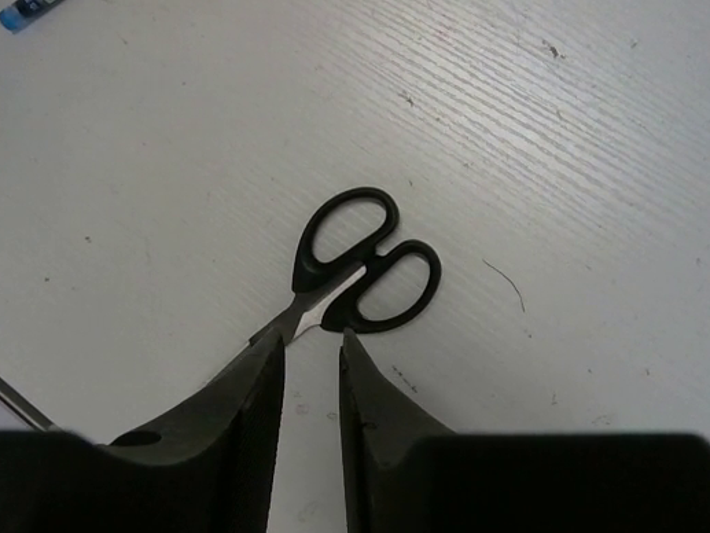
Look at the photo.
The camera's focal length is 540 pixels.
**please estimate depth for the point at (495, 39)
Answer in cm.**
22.9

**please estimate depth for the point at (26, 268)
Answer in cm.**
28.8

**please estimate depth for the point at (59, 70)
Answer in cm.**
27.3

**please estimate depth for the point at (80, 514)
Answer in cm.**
4.2

